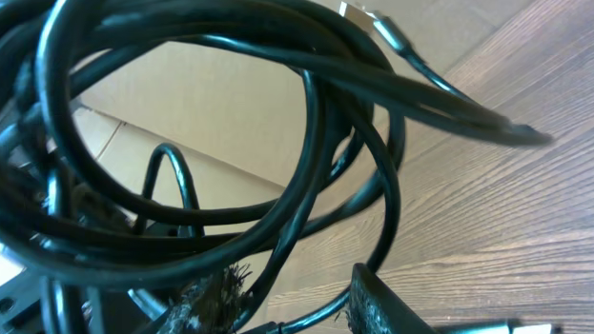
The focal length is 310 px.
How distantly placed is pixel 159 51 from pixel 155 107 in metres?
0.220

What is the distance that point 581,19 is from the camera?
412mm

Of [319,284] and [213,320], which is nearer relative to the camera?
[213,320]

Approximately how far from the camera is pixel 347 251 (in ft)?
2.336

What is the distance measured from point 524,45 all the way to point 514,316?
397 millimetres

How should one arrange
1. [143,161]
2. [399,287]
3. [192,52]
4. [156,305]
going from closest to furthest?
[156,305] → [399,287] → [192,52] → [143,161]

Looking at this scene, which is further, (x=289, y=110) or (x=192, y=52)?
(x=289, y=110)

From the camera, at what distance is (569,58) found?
40.7cm

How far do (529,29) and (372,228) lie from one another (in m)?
0.440

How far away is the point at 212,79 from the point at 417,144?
51.8cm

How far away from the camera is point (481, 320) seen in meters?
0.389

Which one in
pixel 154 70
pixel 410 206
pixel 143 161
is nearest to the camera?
pixel 410 206

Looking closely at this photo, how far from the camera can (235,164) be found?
109.5 cm

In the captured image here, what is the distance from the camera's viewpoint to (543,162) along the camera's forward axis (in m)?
0.389

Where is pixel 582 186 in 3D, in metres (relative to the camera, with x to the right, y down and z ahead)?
(0.318, 0.022, 0.344)

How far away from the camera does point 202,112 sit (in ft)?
2.946

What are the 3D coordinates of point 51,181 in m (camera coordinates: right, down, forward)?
(-0.083, 0.005, 0.103)

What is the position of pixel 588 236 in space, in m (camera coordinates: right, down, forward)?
(0.305, 0.073, 0.323)

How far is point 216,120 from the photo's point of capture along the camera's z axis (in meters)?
0.913

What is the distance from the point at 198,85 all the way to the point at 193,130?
20.5 cm

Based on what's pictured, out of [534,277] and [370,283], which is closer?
[370,283]

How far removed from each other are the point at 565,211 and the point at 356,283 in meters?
0.390

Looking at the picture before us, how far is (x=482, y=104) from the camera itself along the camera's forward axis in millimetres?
509
